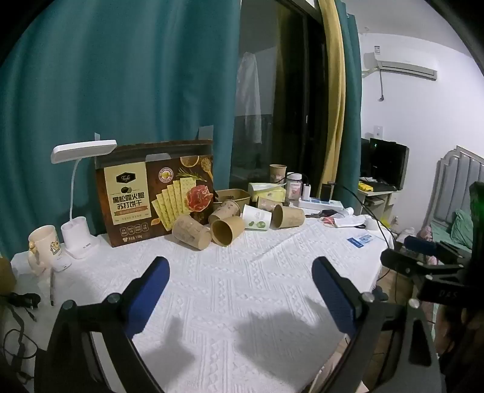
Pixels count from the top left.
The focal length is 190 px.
length estimate for the paper cup located at column 189, row 231: 10 centimetres
depth of the paper cup located at column 189, row 231: 44 centimetres
